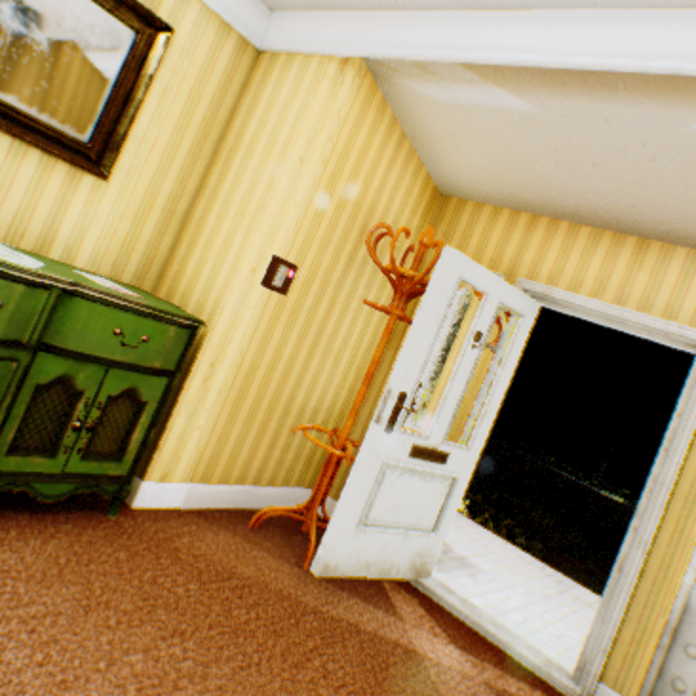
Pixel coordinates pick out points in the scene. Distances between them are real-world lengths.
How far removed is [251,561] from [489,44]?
3.14 meters

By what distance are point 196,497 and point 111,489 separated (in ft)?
2.49

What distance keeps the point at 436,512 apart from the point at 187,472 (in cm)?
169

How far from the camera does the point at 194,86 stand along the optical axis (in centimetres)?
379

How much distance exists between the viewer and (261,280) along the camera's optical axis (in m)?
3.89

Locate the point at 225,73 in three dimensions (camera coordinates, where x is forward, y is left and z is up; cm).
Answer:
(391, 81, 183)

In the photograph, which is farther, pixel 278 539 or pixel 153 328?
pixel 278 539

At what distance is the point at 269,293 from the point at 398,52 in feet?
5.49

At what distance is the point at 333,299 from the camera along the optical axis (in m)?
4.46

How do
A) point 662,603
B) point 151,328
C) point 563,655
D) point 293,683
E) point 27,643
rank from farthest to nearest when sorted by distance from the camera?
point 563,655, point 662,603, point 151,328, point 293,683, point 27,643

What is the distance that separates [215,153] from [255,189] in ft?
1.84

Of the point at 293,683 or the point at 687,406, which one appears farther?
the point at 687,406

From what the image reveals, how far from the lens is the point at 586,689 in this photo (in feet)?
12.0

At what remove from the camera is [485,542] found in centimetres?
627

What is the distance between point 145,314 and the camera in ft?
10.5

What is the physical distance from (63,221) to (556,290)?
320 centimetres

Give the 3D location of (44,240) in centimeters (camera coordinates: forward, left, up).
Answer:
(349, 173, 63)

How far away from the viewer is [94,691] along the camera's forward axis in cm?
225

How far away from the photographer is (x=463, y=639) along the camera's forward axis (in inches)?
152

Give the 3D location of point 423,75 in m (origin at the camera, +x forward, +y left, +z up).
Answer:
(3.65, -0.47, 1.71)

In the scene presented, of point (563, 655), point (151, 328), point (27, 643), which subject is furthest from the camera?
point (563, 655)

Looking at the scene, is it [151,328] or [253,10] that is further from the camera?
[253,10]

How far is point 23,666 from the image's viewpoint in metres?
2.23
